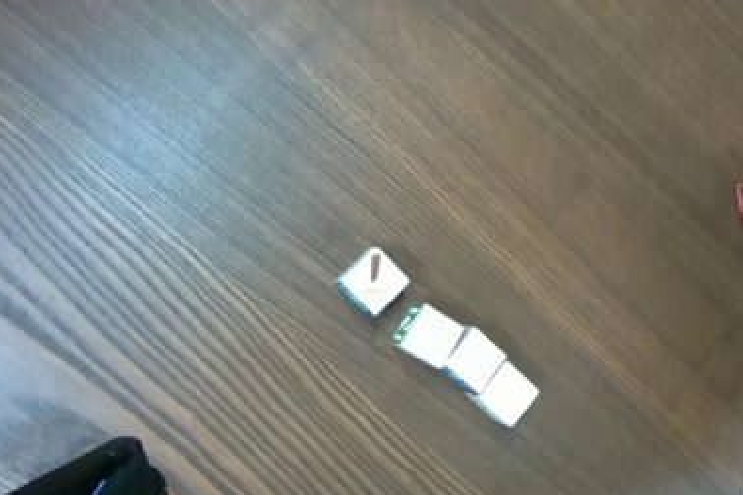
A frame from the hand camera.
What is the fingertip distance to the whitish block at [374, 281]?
roughly 11.5 inches

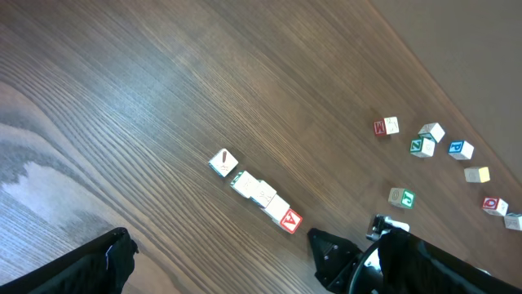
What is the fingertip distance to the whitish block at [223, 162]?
roughly 11.5 inches

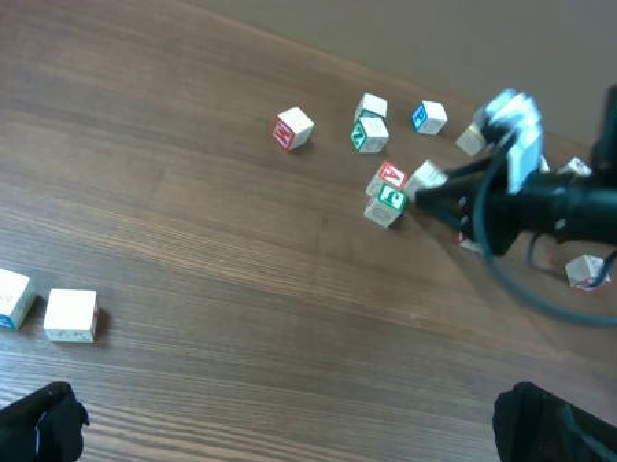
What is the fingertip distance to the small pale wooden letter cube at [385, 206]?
roughly 15.0 inches

